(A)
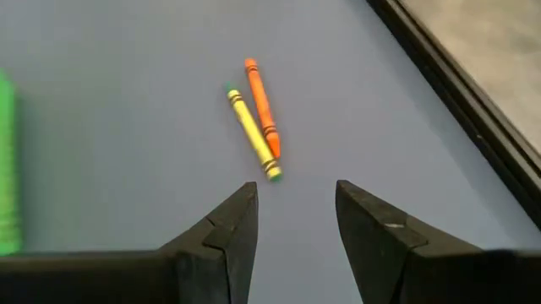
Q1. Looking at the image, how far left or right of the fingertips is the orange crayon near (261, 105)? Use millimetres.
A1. left by 17

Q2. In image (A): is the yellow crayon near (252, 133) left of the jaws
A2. yep

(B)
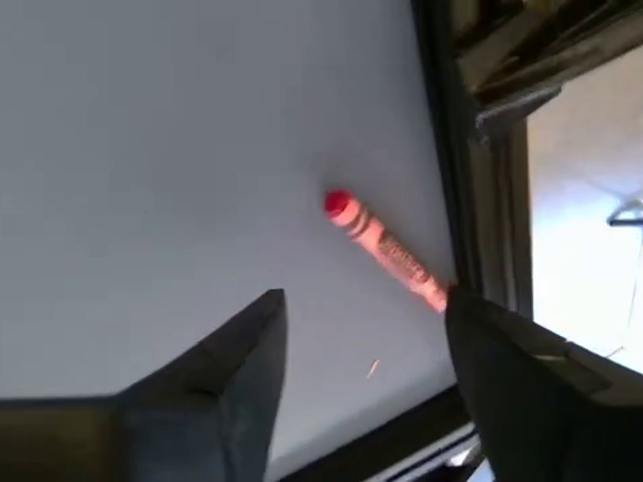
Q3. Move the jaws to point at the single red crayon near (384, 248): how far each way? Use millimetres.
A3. right by 10; up by 3

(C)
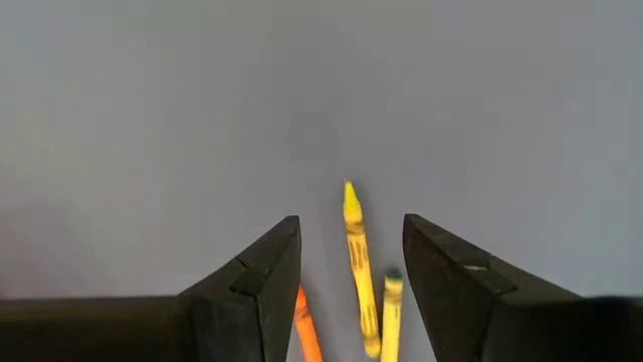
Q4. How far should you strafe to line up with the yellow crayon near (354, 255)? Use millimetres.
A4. right by 5

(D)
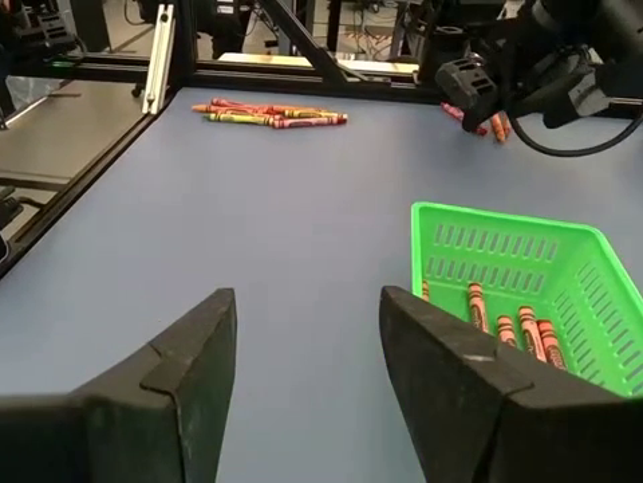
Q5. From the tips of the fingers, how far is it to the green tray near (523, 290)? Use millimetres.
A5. 248

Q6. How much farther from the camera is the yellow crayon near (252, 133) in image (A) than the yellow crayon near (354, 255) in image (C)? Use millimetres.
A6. 47

